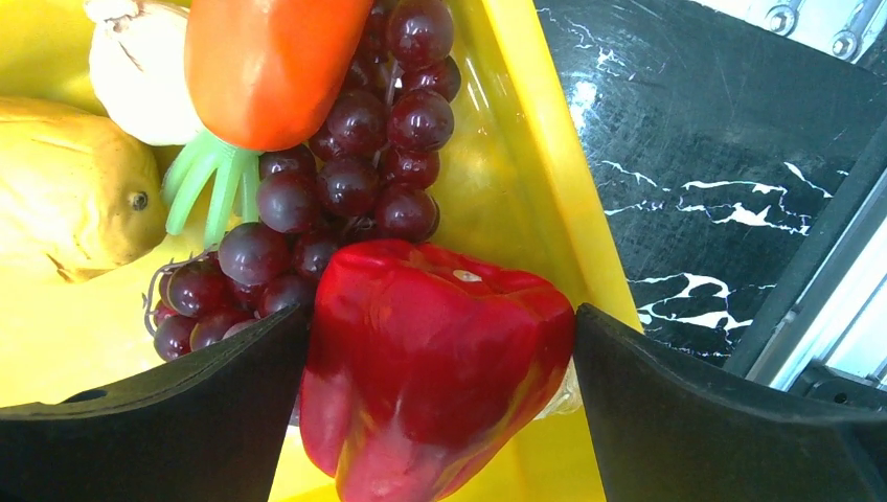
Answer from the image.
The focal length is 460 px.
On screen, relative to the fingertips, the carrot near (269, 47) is higher.
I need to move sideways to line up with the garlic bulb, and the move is 8.5 cm left.
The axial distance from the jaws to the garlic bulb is 5.3 cm.
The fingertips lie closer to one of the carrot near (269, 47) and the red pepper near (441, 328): the red pepper.
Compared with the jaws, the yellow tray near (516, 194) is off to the right.
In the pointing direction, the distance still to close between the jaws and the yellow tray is 5.6 cm.
